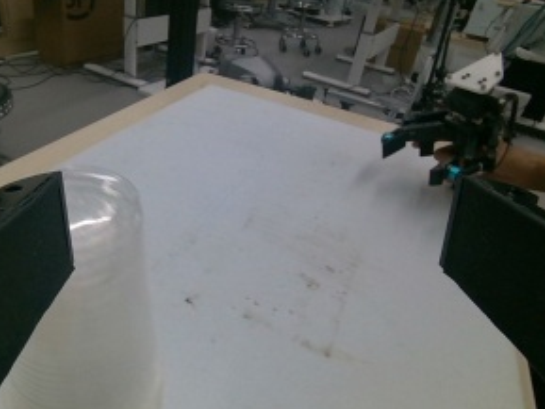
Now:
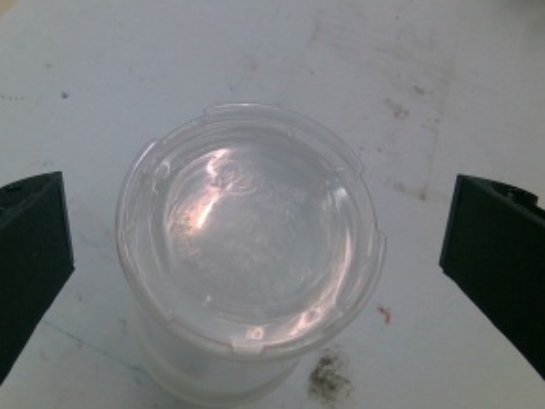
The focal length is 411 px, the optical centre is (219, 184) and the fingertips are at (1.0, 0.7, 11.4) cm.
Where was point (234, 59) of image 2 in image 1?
[178, 235]
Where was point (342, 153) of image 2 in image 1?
[257, 312]
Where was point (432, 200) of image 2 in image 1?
[336, 358]
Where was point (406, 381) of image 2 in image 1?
out of view
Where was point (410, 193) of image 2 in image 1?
[315, 349]
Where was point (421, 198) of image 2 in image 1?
[325, 355]
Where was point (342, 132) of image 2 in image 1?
[259, 295]
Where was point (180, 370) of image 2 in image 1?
out of view
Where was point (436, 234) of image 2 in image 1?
[340, 387]
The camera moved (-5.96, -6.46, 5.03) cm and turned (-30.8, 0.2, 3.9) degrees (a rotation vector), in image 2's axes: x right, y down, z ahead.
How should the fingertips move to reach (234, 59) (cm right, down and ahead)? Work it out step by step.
Match in image 1: (178, 235)
Lens distortion: small
Corrected for the turn = (178, 235) rotated by (30.8, -0.2, -3.9) degrees = (169, 7)
Parallax in x = 169 - 234 = -65 px
Pixels from centre = 169 - 219 = -50 px
Depth = (focal length × move right - pixels from centre × move ahead) / parallax = (411 × (-5.96) - (-50) × 5.03) / (-65) = (-2449.56 - (-251.5)) / (-65) = -2198.06 / (-65) = 33.8 cm
Right of the camera = (x - centre x) × depth / focal length = (234 - 219) × 33.8 / 411 = 1.2 cm
Down from the camera = (y - centre y) × depth / focal length = (59 - 184) × 33.8 / 411 = -10.3 cm
From the fingertips = (right, down, depth) - fingertips = (1.2, -10.3, 33.8) - (1.0, 0.7, 11.4) = (0.2, -11.0, 22.4) cm
Would closing now pinch that exact spot? no
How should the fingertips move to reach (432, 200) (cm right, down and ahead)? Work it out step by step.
Match in image 1: (336, 358)
Lens distortion: small
Corrected for the turn = (336, 358) rotated by (30.8, -0.2, -3.9) degrees = (330, 120)
Parallax in x = 330 - 432 = -102 px
Pixels from centre = 330 - 219 = 111 px
Depth = (focal length × move right - pixels from centre × move ahead) / parallax = (411 × (-5.96) - 111 × 5.03) / (-102) = (-2449.56 - 558.33) / (-102) = -3007.89 / (-102) = 29.5 cm
Right of the camera ≈ 15.5 cm
Down from the camera ≈ 1.1 cm
From the fingertips = (right, down, depth) - fingertips = (15.5, 1.1, 29.5) - (1.0, 0.7, 11.4) = (14.5, 0.4, 18.1) cm
Would closing now pinch that exact spot? no
